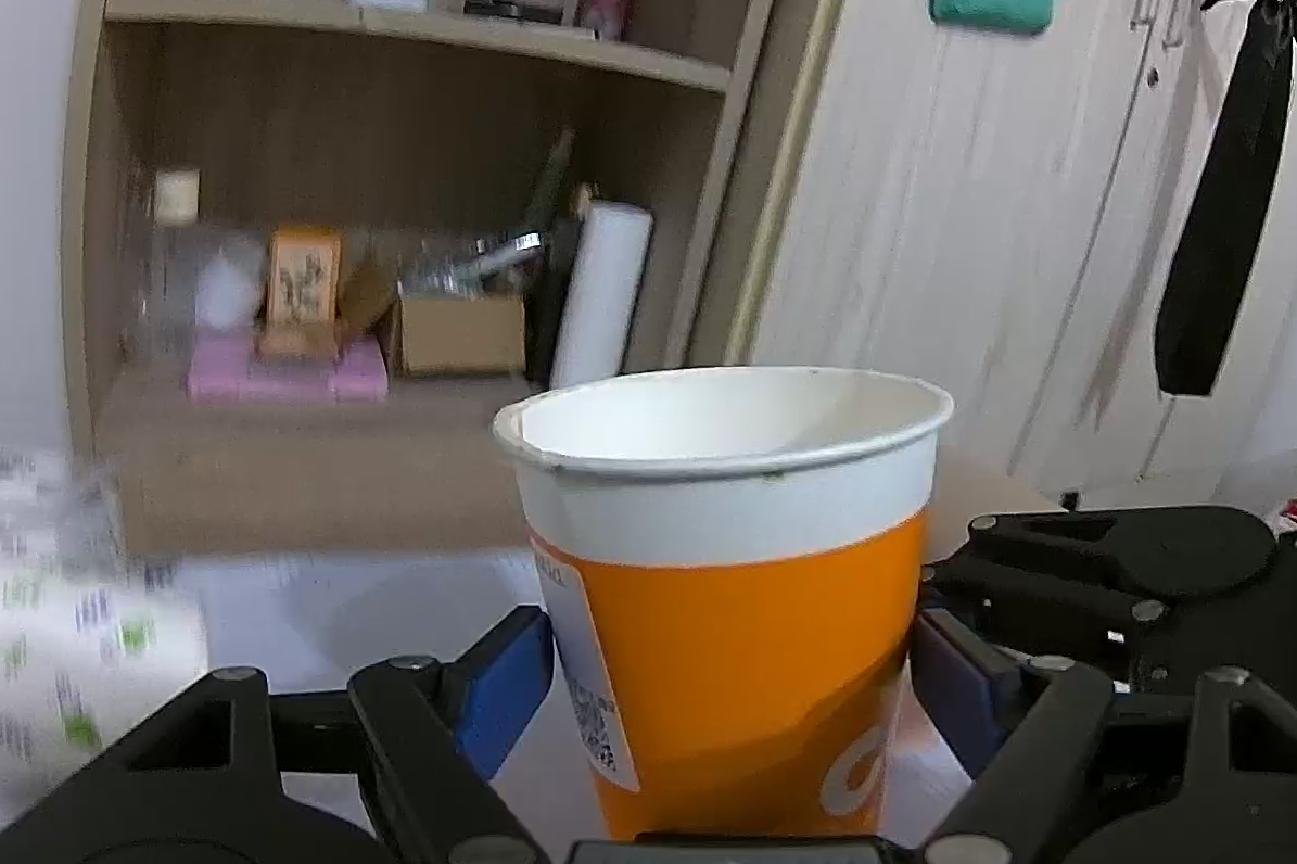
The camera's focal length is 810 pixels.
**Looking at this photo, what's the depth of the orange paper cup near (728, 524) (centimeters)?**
10.5 cm

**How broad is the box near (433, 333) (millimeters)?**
68 mm

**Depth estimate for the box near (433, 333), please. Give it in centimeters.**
68.5 cm

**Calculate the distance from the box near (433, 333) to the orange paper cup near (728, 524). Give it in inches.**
25.4 in

